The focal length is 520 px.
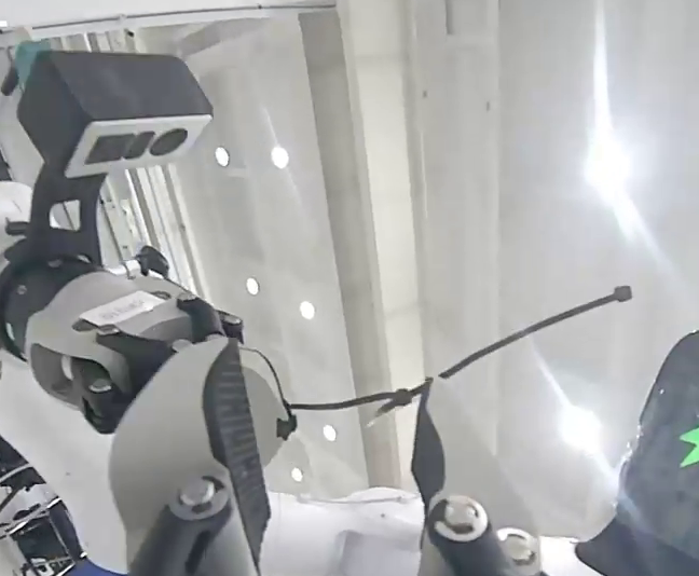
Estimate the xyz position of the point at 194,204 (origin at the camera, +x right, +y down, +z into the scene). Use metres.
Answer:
(-1.726, -0.928, 5.969)

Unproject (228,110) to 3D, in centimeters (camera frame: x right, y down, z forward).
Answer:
(-116.2, -167.7, 525.8)

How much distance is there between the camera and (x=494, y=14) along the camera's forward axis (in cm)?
368.4

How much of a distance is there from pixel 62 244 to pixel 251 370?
0.133 metres

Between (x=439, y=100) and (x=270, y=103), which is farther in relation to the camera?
(x=270, y=103)

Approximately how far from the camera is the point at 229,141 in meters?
5.413

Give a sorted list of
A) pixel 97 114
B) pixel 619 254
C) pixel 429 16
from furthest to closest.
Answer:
pixel 429 16 → pixel 619 254 → pixel 97 114

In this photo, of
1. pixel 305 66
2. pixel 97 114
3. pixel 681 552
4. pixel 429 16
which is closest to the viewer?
pixel 97 114

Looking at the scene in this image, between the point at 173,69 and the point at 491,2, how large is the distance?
3.993 metres

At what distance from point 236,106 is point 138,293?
5301 mm

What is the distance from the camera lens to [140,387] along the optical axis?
0.650 feet

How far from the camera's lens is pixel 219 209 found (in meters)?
5.852

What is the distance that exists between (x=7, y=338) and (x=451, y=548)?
0.809 ft

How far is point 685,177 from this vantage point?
10.080ft

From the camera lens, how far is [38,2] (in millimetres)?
3630

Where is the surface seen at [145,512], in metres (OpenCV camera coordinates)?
(-0.037, 0.040, 0.086)

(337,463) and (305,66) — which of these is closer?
(305,66)

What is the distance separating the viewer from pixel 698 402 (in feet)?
1.439

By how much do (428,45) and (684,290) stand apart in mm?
2444

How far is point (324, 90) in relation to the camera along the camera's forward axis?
14.602 ft

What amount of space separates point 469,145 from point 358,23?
3.769 ft

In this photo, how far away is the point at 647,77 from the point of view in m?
3.120

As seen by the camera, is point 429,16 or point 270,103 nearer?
point 429,16
